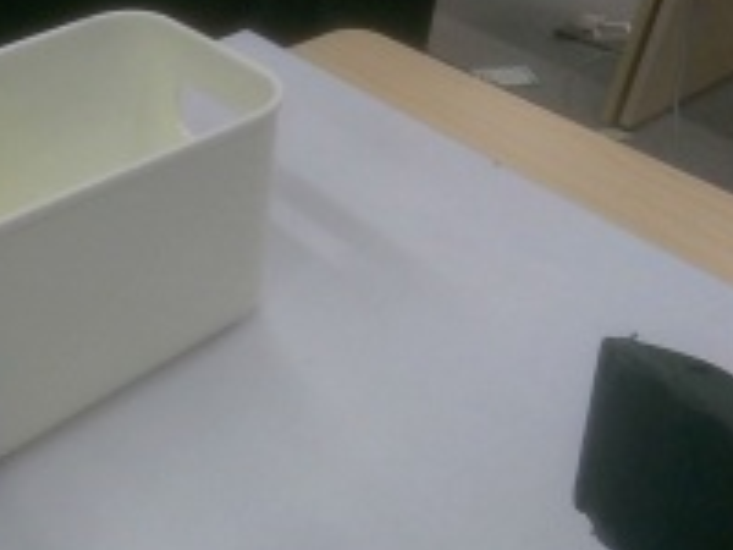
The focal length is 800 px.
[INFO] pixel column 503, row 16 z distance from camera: 2195mm
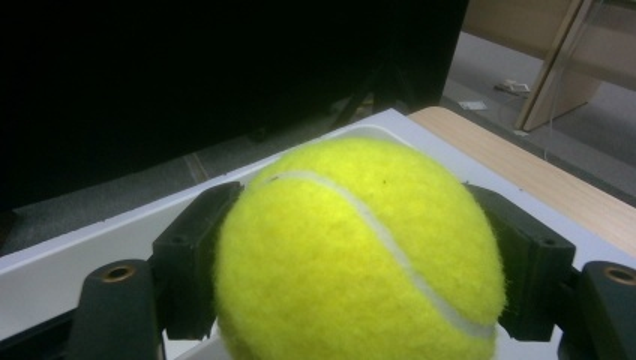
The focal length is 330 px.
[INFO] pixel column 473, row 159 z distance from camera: 380mm
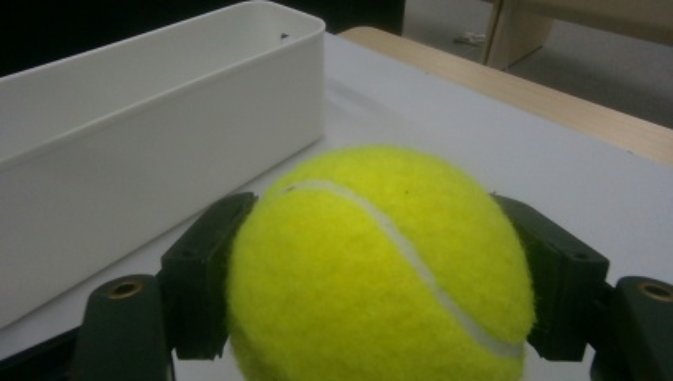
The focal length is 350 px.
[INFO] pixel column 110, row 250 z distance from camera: 210mm
